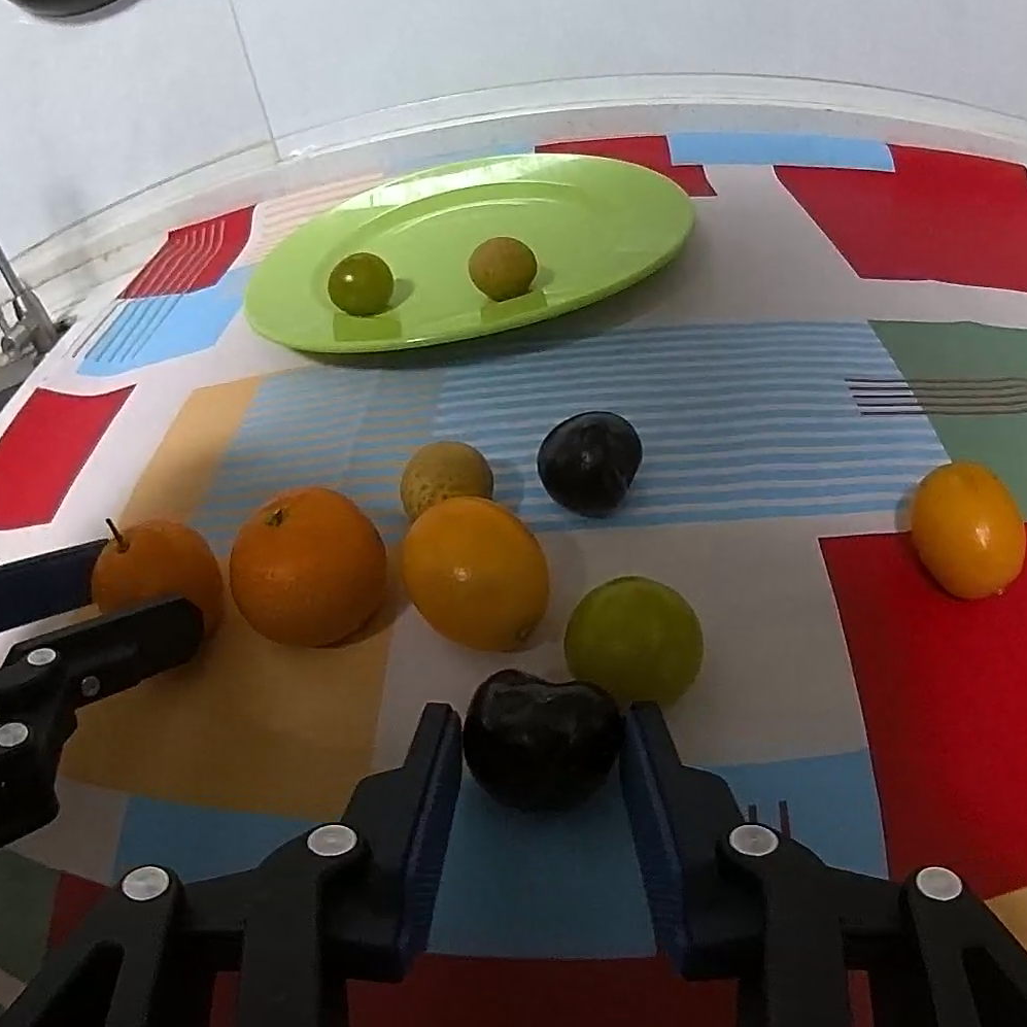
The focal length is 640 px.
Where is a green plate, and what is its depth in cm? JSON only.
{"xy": [602, 225], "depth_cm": 27.6}
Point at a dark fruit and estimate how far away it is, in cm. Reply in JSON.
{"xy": [539, 745], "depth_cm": 10.8}
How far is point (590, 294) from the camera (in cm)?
21.0
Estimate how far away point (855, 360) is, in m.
0.204
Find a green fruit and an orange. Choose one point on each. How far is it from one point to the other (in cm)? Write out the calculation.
Green fruit: pixel (630, 634), depth ~ 12.4 cm
Orange: pixel (476, 573), depth ~ 13.4 cm
Gap in the image plane ~ 3.3 cm
Depth gap = 13.4 - 12.4 = 1.0 cm
Total distance = sqrt(gap in the image plane**2 + depth gap**2) = sqrt(3.3**2 + 1.0**2) = 3.4 cm
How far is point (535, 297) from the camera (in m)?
0.229
